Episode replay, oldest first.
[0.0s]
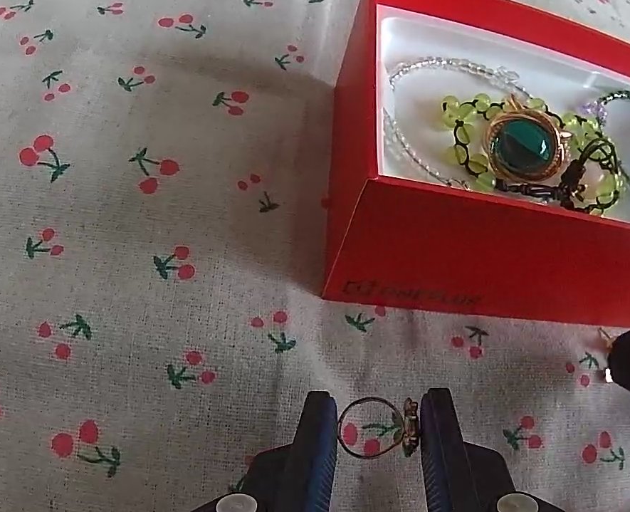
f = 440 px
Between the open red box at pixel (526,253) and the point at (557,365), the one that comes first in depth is the open red box at pixel (526,253).
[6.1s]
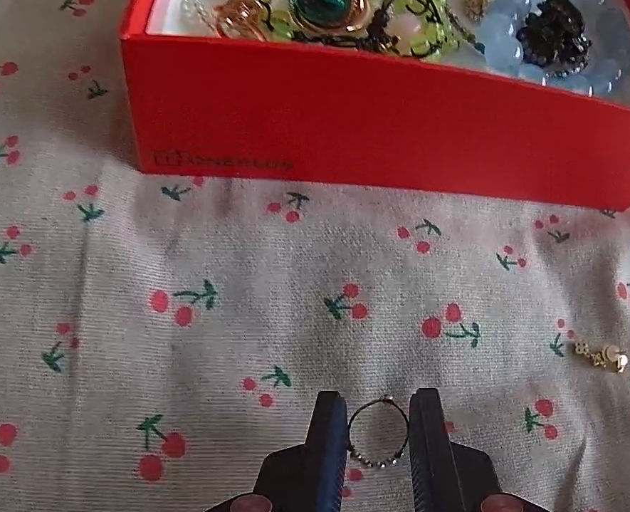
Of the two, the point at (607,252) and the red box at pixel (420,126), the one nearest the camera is the red box at pixel (420,126).
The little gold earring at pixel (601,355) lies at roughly 6.2in from the camera.
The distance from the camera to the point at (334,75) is 4.7in.
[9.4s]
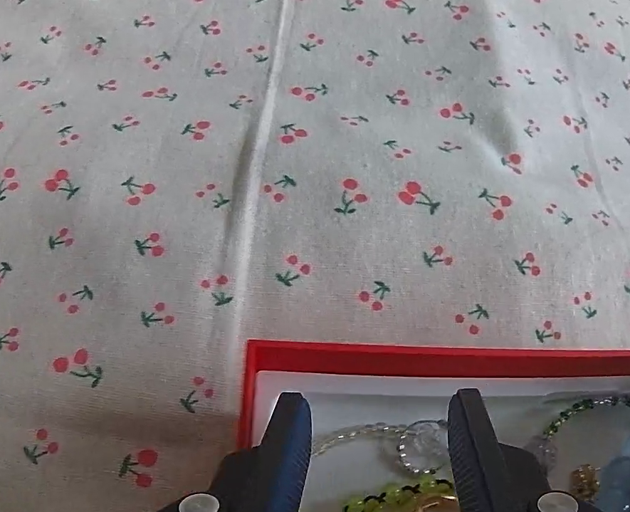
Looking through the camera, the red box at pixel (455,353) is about 5.6in away.
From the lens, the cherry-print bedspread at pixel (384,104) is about 10.7in away.
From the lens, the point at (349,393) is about 5.8in away.
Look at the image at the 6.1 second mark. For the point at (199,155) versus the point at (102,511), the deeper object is the point at (199,155).
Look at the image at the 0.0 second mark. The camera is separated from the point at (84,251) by 5.5in.
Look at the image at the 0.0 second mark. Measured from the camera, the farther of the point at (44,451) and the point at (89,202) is the point at (89,202).
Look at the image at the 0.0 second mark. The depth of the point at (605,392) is 6.1in.
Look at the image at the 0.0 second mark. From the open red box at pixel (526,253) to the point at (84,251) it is 4.8in.
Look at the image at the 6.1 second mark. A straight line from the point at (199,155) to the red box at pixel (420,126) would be 2.5in long.
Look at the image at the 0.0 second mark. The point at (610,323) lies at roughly 6.4in from the camera.
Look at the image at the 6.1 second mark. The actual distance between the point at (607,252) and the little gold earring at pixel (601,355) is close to 1.6in.
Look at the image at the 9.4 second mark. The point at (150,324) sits 7.4in from the camera.
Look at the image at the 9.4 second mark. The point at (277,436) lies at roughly 3.8in from the camera.
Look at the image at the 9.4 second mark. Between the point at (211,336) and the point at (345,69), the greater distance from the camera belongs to the point at (345,69).
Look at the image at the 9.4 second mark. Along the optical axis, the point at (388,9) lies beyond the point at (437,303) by 3.5in.
